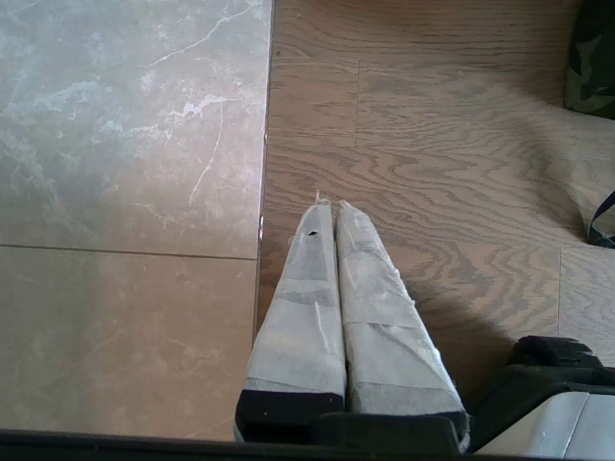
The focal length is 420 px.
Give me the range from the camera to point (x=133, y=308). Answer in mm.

Depth: 580 mm.

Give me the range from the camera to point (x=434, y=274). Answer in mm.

Depth: 600 mm.

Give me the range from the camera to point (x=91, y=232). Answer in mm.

Depth: 582 mm.

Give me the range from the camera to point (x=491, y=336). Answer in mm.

Depth: 601 mm.

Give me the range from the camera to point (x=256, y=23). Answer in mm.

Depth: 606 mm.

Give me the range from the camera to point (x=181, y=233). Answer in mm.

Depth: 587 mm.

